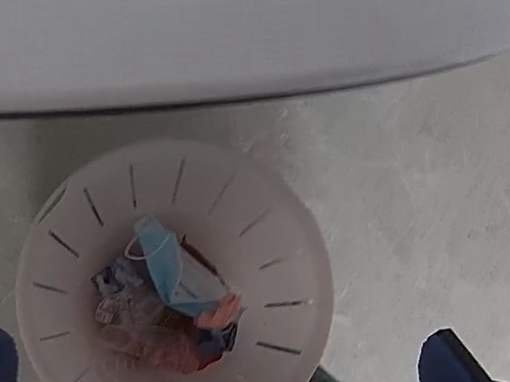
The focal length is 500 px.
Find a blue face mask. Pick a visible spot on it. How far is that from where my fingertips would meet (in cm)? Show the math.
Where the fingertips would meet: at (216, 333), depth ≈ 13.1 cm
Blue face mask: at (187, 287), depth ≈ 53.3 cm
Forward = object depth - fingertip depth = 53.3 - 13.1 = 40.2 cm
Right of the fingertips ≈ -3.2 cm
Down from the fingertips ≈ 5.6 cm
Straight-line distance = √(forward² + right² + down²) = √(40.2² + (-3.2)² + 5.6²) = 40.7 cm
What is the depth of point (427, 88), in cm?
110.3
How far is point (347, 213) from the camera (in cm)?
99.6
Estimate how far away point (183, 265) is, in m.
0.540
